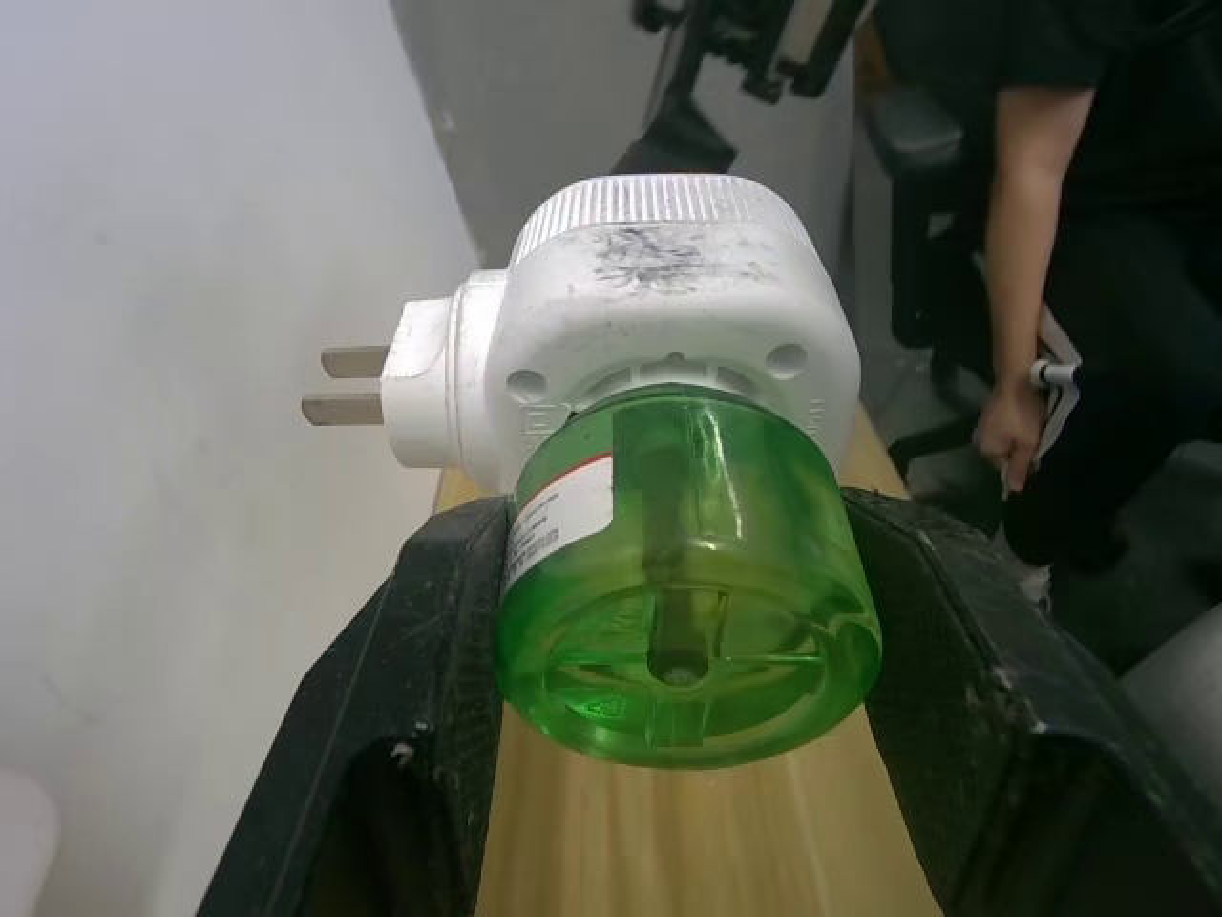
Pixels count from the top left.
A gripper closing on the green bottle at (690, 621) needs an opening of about 3.8 centimetres.
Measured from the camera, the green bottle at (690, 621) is 7.4 centimetres away.
